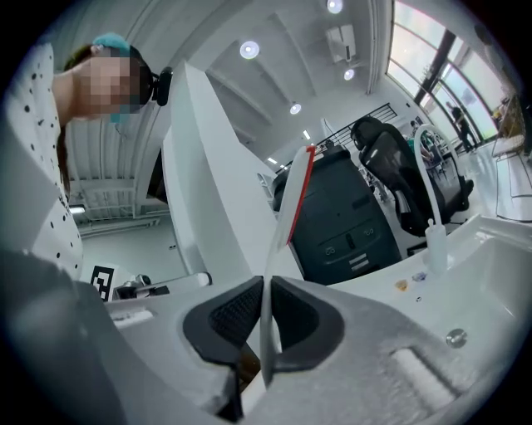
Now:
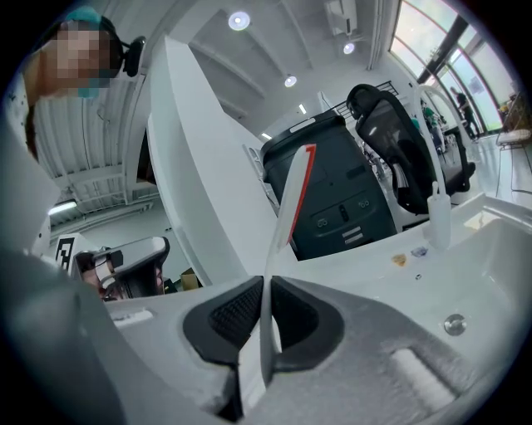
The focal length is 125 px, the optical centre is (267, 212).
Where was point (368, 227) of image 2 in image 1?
[373, 254]
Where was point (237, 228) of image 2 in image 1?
[257, 260]
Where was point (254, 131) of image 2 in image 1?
[261, 156]
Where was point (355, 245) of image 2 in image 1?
[361, 272]
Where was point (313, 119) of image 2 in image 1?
[322, 155]
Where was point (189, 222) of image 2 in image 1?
[210, 250]
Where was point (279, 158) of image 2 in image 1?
hidden
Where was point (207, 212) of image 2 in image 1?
[230, 245]
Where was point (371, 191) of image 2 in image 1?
[376, 219]
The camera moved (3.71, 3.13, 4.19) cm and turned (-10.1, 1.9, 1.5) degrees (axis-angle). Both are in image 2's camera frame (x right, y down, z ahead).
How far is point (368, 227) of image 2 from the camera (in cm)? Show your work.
Match in image 1: (373, 254)
Lens distortion: too large to triangulate
Estimated depth ≈ 52.4 cm
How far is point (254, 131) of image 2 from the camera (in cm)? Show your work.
Match in image 1: (261, 156)
Lens distortion: too large to triangulate
Estimated depth ≈ 520.0 cm
